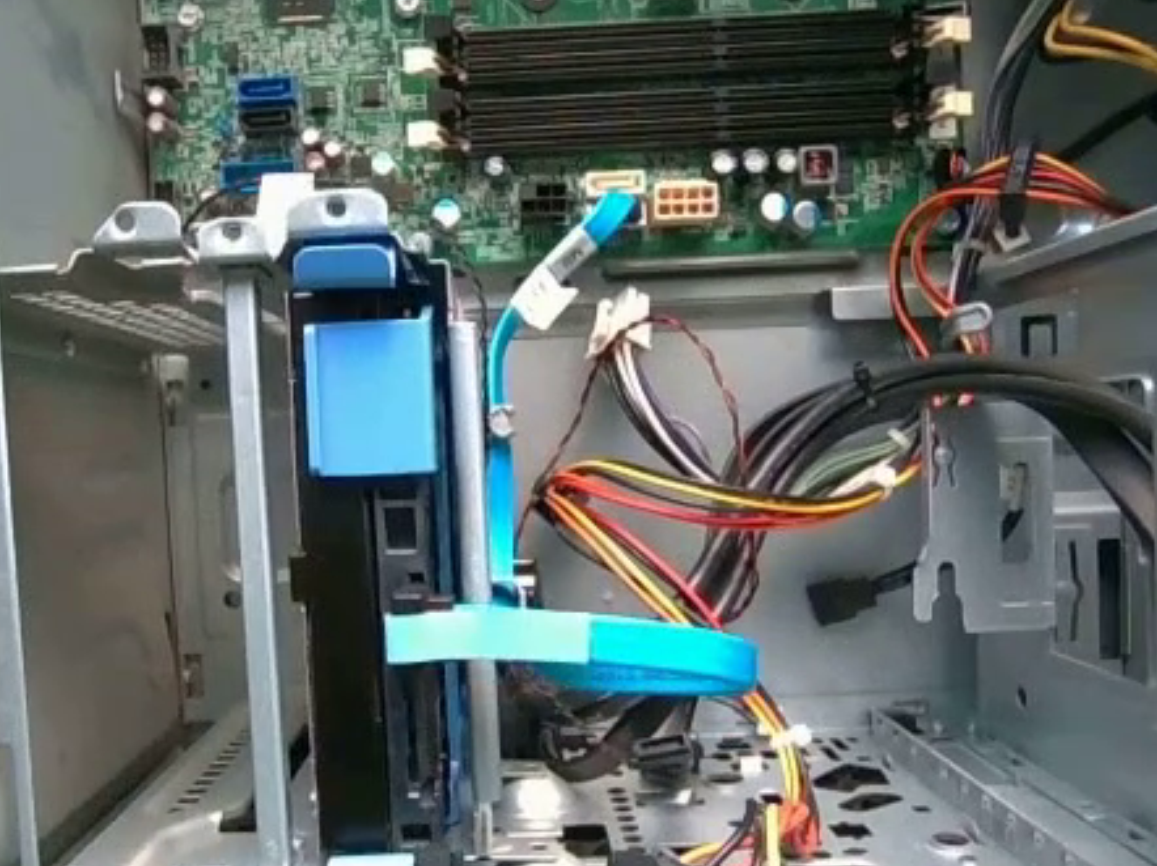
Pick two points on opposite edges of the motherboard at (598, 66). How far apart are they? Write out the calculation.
Real size ~ 23.1 cm
Opposite edges: (145, 66), (951, 66)
Size in the image = 951 - 145 = 806 px
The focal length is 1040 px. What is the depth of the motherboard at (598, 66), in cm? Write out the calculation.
Distance = focal length * real size / size in the image = 1040 * 23.1 / 806 = 29.8 cm
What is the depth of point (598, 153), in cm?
30.7
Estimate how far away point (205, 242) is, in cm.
17.3
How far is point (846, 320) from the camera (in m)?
0.320
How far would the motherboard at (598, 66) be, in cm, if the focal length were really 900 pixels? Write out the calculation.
Distance = focal length * real size / size in the image = 900 * 23.1 / 806 = 25.8 cm
